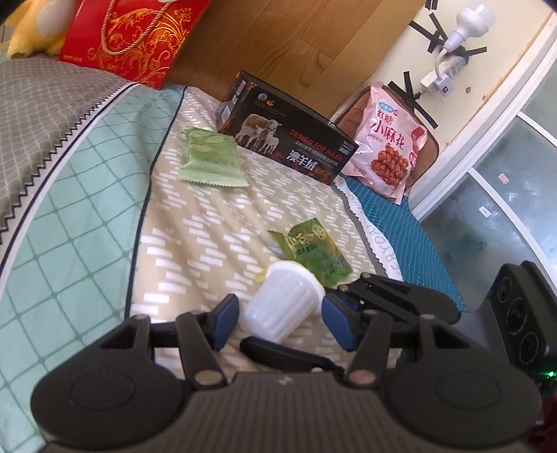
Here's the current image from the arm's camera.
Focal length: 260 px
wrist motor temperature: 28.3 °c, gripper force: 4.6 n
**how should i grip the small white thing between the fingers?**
hold it gently but steadily so it doesn't get squashed or slip out.

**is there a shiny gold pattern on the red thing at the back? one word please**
yes

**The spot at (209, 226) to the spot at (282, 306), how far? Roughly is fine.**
9 cm

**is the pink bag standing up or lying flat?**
the pink bag is standing up.

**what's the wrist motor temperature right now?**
the wrist motor is at 28.3 °c.

